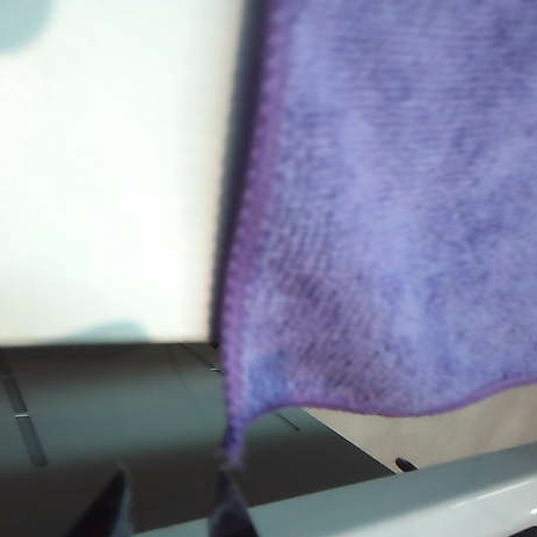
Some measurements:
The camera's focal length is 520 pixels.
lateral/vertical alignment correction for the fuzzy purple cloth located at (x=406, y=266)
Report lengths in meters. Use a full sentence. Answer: The gripper is lined up with the fuzzy purple cloth located at (x=406, y=266) once it moves 0.048 meters to the right and 0.027 meters up.
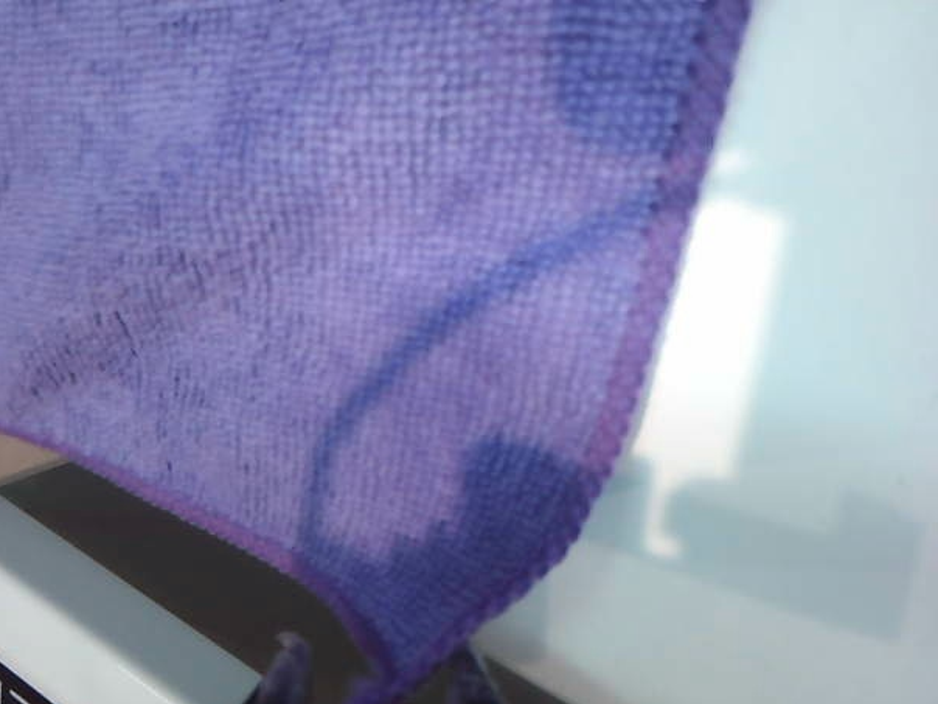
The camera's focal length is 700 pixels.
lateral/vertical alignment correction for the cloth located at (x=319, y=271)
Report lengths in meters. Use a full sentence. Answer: The gripper is lined up with the cloth located at (x=319, y=271) once it moves 0.013 meters to the left and 0.037 meters up.
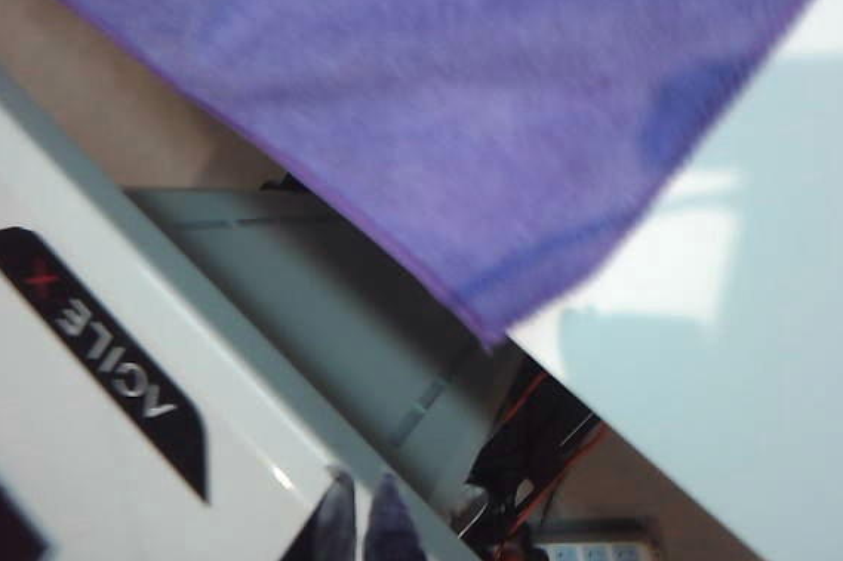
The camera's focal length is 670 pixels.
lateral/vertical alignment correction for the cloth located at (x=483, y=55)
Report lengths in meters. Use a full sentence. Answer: The gripper is lined up with the cloth located at (x=483, y=55) once it moves 0.021 meters to the right and 0.020 meters up.
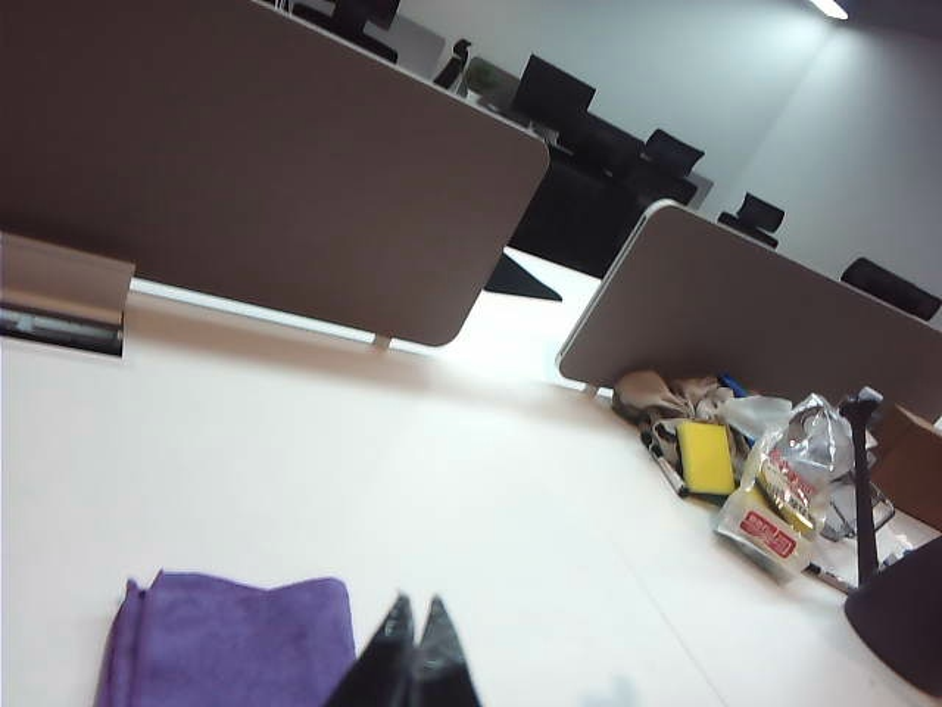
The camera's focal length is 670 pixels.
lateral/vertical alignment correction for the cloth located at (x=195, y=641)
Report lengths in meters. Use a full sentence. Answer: The gripper is lined up with the cloth located at (x=195, y=641) once it moves 0.172 meters to the left and 0.277 meters down.
